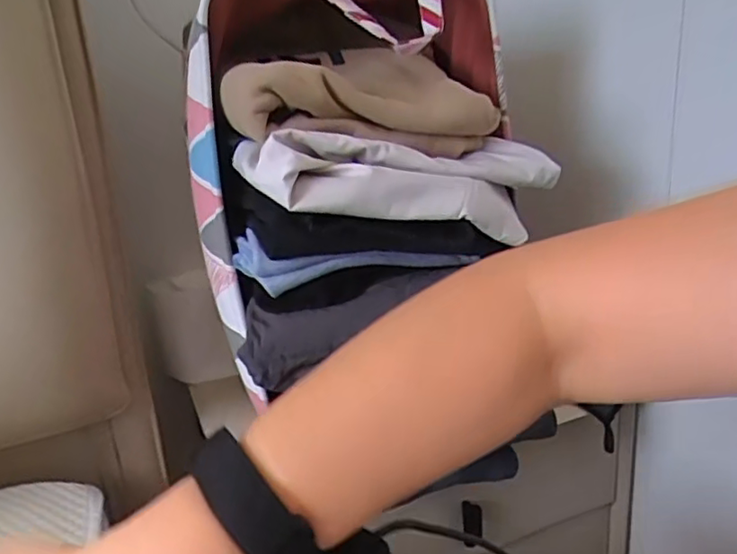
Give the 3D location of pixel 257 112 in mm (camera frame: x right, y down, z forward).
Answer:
(-86, -128, 487)

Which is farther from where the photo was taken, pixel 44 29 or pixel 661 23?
pixel 661 23

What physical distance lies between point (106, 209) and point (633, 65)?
59.6cm

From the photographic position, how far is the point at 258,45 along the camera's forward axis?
610mm

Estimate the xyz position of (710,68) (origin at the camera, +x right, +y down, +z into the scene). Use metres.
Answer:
(0.405, -0.246, 0.741)

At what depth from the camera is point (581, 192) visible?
32.33 inches

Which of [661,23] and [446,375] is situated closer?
[446,375]

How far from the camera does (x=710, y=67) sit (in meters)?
0.742

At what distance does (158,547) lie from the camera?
0.232 meters

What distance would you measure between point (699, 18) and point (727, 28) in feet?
0.171

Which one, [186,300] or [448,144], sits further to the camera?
[186,300]

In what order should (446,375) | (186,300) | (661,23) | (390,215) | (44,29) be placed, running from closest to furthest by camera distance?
(446,375) → (390,215) → (44,29) → (661,23) → (186,300)

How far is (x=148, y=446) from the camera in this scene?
693mm

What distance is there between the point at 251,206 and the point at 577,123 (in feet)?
1.395

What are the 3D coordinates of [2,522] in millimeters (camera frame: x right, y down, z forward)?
(-330, 221, 564)

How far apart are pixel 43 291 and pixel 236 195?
0.642 ft

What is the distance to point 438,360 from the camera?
26.3cm

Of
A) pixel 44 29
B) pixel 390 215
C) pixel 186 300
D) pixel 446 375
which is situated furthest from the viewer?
pixel 186 300

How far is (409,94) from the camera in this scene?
0.554 m

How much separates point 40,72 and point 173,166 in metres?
0.412

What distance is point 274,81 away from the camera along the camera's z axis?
0.496 meters

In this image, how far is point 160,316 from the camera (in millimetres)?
837

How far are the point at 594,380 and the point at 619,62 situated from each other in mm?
556
